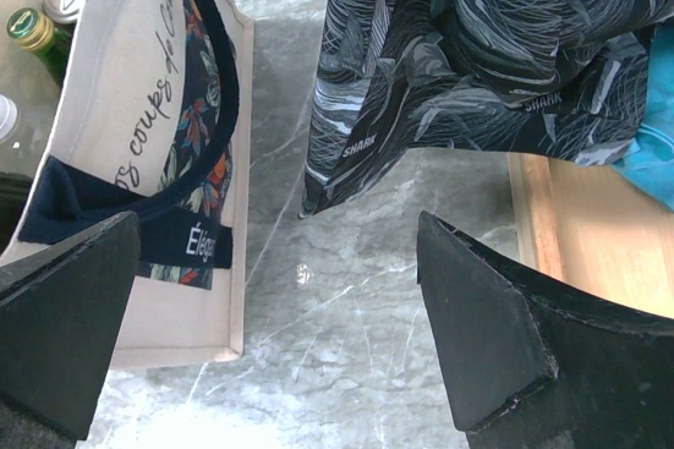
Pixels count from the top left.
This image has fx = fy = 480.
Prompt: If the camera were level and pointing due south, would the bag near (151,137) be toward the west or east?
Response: east

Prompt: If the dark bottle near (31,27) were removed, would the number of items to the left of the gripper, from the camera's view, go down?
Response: yes

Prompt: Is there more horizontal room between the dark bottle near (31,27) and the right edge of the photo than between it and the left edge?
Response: yes

